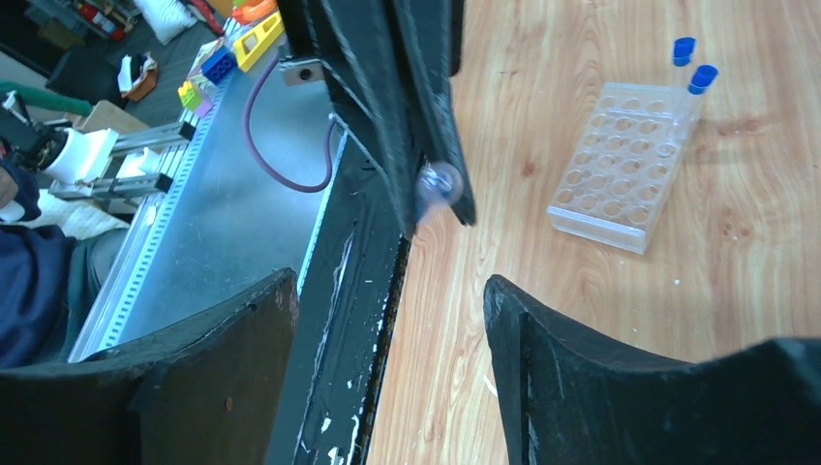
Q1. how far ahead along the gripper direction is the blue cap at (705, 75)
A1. 6.8 in.

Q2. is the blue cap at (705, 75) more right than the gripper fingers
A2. Yes.

